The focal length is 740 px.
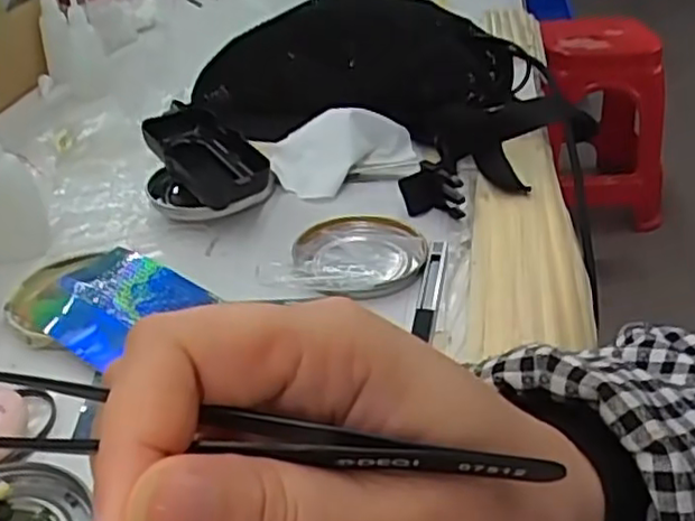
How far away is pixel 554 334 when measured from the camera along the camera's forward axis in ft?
1.24

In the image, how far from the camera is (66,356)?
0.37 metres

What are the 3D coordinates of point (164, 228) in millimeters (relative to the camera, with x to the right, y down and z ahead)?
(-120, -21, 483)

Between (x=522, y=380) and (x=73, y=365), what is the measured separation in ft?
0.79

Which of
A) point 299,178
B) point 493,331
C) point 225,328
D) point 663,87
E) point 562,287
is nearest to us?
point 225,328

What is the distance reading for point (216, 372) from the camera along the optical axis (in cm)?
14.4

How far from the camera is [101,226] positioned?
489 millimetres

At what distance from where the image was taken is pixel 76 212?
0.52m

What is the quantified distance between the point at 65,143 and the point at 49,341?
253mm

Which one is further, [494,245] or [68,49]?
[68,49]

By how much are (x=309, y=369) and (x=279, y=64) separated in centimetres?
53.4

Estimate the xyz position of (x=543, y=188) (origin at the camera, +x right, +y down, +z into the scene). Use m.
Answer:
(0.134, -0.049, 0.501)

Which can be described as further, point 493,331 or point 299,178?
point 299,178

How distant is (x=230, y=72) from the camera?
0.67 m

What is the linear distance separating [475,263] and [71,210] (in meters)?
0.29

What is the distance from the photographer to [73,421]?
0.35 metres

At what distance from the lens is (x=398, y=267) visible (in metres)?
0.44

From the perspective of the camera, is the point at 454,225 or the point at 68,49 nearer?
the point at 454,225

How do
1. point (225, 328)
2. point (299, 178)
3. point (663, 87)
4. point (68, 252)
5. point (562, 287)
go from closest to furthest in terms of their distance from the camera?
1. point (225, 328)
2. point (562, 287)
3. point (68, 252)
4. point (299, 178)
5. point (663, 87)

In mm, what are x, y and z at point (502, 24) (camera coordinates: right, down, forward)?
(186, -283, 876)

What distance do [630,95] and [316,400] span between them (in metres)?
1.93

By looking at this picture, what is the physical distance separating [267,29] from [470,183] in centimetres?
22.3

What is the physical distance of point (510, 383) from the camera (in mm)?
221
